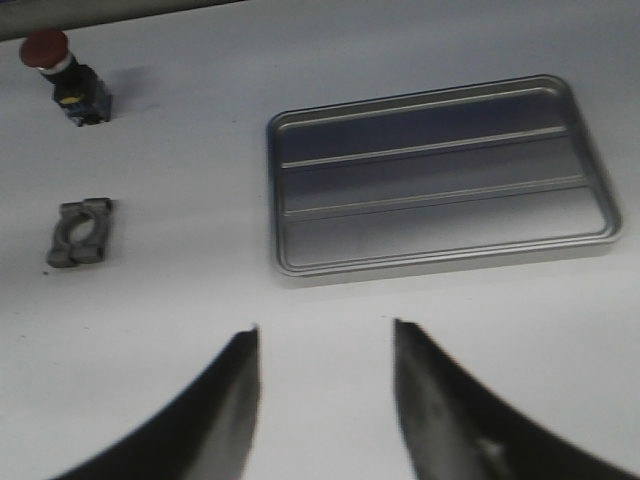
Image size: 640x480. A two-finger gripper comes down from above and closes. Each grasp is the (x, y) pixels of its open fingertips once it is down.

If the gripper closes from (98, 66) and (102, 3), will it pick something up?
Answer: No

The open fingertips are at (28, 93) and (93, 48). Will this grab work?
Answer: Yes

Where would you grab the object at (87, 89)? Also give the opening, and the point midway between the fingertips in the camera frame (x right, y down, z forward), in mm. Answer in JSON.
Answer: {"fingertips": [[32, 94], [96, 53]], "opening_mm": 61, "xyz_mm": [-206, -126, 406]}

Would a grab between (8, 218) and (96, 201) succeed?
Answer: No

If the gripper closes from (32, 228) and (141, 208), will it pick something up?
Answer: Yes

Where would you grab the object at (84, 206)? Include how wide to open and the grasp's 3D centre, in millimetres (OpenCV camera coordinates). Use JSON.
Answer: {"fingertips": [[45, 238], [122, 230]], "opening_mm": 62, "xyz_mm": [-181, 5, 385]}

